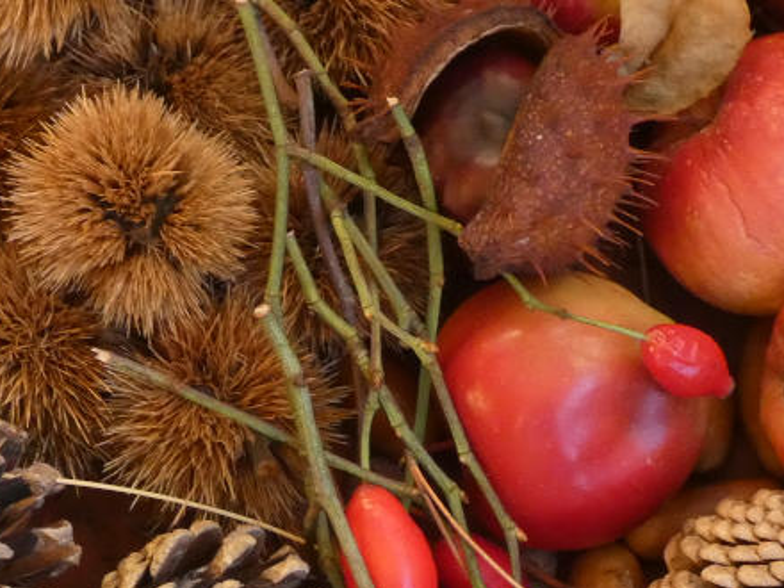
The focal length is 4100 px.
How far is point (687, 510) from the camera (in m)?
0.761
